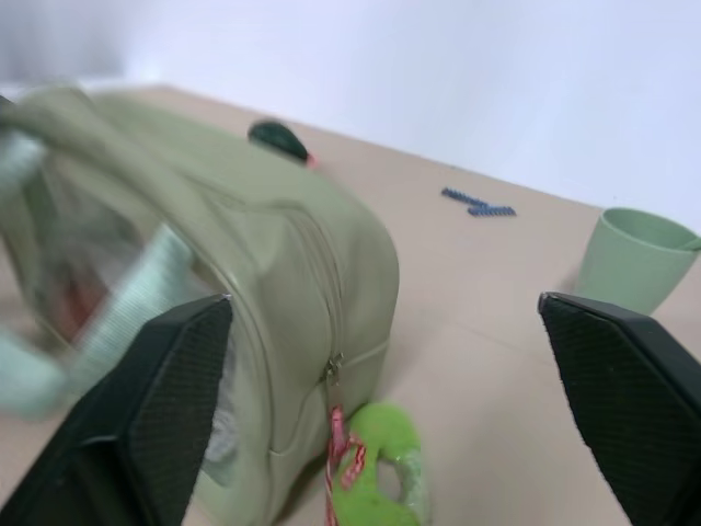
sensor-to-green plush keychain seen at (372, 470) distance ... 22.4cm
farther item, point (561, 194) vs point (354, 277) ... point (561, 194)
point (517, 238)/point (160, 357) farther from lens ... point (517, 238)
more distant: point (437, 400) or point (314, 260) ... point (437, 400)
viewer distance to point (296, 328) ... 17.0cm
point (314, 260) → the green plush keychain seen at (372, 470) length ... 12.1cm
